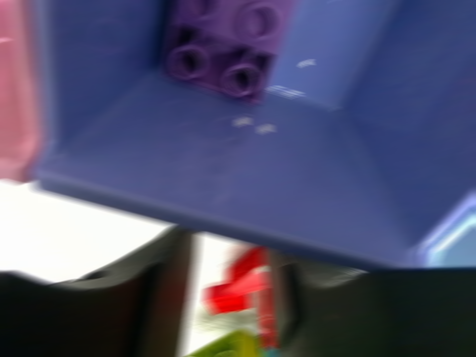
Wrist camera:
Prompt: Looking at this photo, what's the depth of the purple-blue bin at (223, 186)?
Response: about 0.066 metres

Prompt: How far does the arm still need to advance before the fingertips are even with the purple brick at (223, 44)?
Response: about 0.012 metres

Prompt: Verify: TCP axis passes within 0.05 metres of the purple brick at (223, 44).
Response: nope

